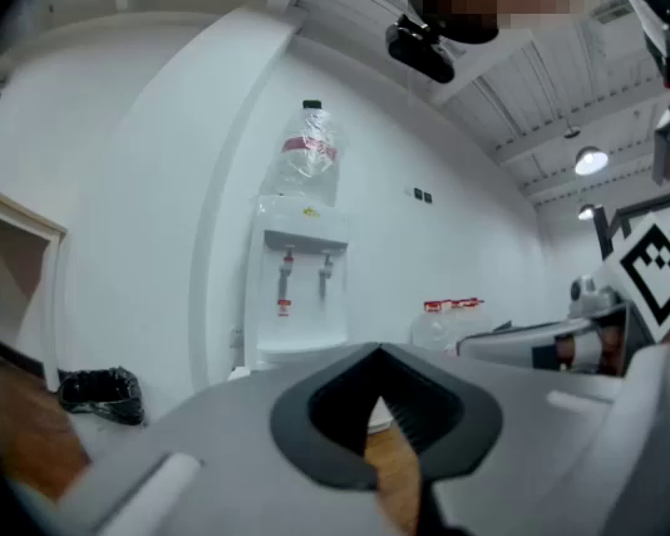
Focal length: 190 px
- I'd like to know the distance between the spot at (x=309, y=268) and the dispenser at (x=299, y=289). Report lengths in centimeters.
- approx 6.4 centimeters
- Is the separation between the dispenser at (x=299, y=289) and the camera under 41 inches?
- Yes
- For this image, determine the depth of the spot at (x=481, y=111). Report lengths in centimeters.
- That's 151.5 centimeters.
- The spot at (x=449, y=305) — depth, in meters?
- 1.070 meters from the camera.
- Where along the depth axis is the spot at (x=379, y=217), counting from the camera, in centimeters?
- I'd say 111.4 centimeters.
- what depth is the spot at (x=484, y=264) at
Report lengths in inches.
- Depth: 63.5 inches.
